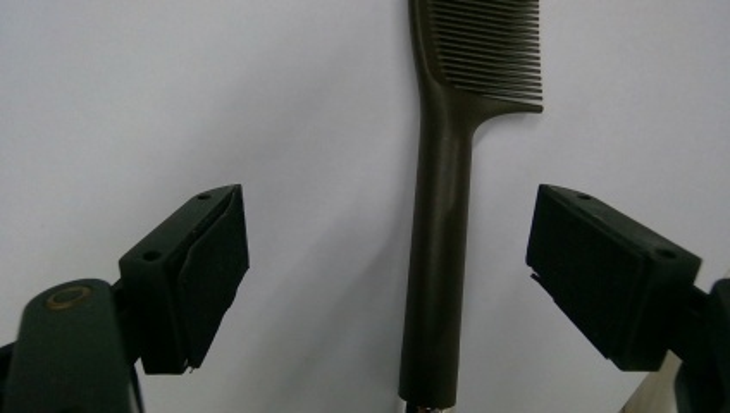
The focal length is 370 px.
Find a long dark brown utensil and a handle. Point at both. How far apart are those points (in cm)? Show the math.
Long dark brown utensil: at (476, 38), depth: about 14.0 cm
Handle: at (429, 357), depth: about 12.0 cm
Difference in the image plane: about 11.4 cm
Depth difference = 14.0 - 12.0 = 2.0 cm
Straight-line distance = sqrt(difference in the image plane^2 + depth difference^2) = sqrt(11.4^2 + 2.0^2) = 11.6 cm
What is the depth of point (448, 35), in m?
0.14
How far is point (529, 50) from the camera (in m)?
0.14
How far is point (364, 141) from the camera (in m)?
0.14
